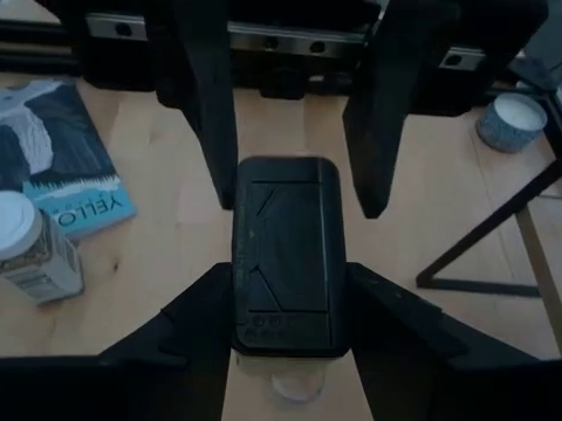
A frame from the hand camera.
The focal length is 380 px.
For this image, determine the depth of the surface at (262,105). I need it in cm. Answer: 45.5 cm
Need depth of the surface at (152,393) from the camera. I need it in cm. Answer: 4.4 cm
Need to know the nearer one: the surface at (172,92) or the surface at (100,151). Answer: the surface at (172,92)
